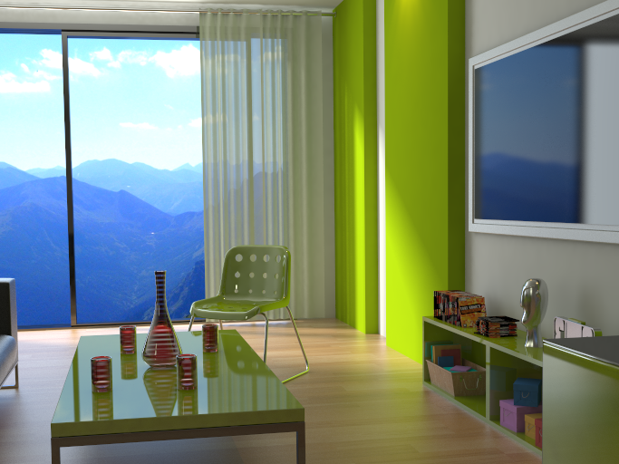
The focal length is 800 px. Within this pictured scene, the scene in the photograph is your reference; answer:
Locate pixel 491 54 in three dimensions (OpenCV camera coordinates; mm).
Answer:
(920, -896, 4158)

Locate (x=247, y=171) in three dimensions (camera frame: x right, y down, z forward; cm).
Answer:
(-51, -50, 665)

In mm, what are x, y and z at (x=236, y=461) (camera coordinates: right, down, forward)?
(-290, 907, 3136)

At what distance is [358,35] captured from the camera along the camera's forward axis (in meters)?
6.19

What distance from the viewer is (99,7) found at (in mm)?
6353

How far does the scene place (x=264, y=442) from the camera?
3386 millimetres

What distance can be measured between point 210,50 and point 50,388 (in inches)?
128

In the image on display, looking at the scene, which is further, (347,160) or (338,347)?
(347,160)

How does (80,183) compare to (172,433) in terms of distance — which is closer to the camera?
(172,433)

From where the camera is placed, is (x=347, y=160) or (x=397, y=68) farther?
(x=347, y=160)

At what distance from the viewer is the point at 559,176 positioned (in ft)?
11.6

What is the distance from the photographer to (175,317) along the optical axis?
1282 cm

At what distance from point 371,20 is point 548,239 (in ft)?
9.65

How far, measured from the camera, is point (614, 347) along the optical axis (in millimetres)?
2397

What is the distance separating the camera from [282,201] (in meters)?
6.73

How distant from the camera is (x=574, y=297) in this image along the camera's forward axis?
11.5 ft

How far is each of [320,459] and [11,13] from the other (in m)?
4.79

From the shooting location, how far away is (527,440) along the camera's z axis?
11.0 ft

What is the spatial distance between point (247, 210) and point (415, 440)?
3555 millimetres

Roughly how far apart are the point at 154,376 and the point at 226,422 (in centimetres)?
64

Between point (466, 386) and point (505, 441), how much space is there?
71 cm

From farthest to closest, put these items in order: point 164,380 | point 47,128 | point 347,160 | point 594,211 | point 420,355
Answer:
1. point 47,128
2. point 347,160
3. point 420,355
4. point 594,211
5. point 164,380

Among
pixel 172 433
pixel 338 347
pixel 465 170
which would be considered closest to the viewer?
pixel 172 433
